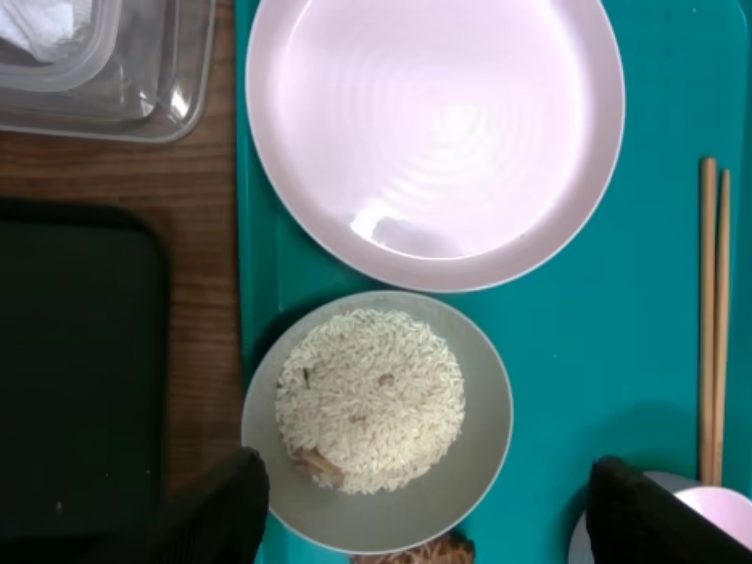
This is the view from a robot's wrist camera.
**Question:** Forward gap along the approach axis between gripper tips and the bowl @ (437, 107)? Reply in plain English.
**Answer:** Looking down the gripper's axis, the fingertips are behind the bowl @ (437, 107) by 21.0cm.

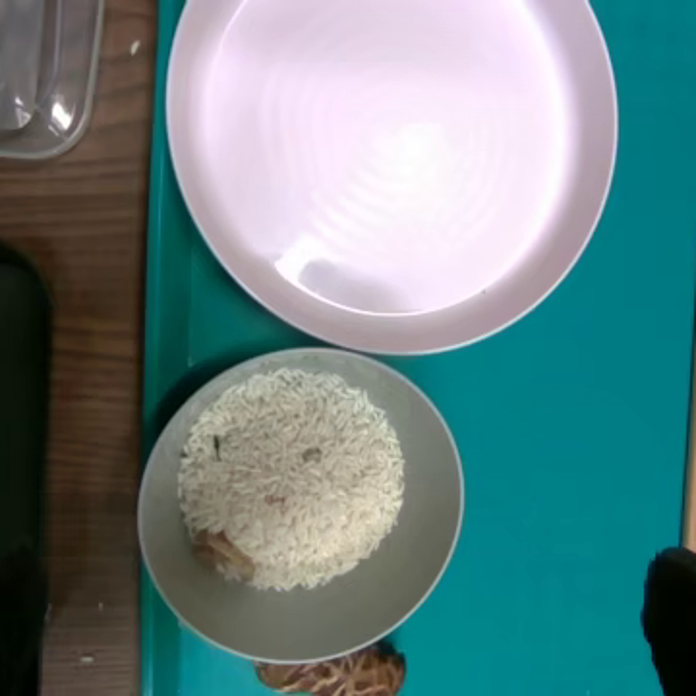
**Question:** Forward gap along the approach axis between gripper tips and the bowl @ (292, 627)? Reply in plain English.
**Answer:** Looking down the gripper's axis, the fingertips are behind the bowl @ (292, 627) by 10.6cm.

